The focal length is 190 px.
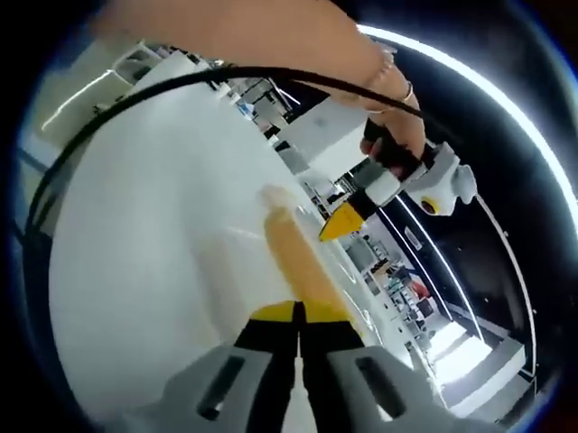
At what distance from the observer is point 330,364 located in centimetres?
5.0

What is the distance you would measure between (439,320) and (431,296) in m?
0.87

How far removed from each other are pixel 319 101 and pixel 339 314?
4.24 metres

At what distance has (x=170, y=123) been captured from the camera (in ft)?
0.69

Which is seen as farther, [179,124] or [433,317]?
[433,317]

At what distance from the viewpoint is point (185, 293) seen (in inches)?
3.94

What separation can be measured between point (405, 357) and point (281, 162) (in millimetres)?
1421

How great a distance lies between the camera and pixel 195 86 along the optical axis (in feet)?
1.70

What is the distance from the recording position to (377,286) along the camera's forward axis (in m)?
2.31

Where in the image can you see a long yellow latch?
(293, 257)

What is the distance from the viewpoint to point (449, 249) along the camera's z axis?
346.1cm

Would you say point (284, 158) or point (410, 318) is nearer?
point (284, 158)

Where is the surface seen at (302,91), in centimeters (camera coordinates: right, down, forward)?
(7.8, -325.0, 405.1)

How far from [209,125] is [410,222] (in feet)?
17.14

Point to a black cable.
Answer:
(180, 83)

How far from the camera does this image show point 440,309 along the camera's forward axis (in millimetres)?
3816

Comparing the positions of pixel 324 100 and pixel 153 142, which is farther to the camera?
pixel 324 100

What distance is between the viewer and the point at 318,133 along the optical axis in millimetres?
3099

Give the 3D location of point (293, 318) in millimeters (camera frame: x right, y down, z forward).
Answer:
(-3, 49, 84)
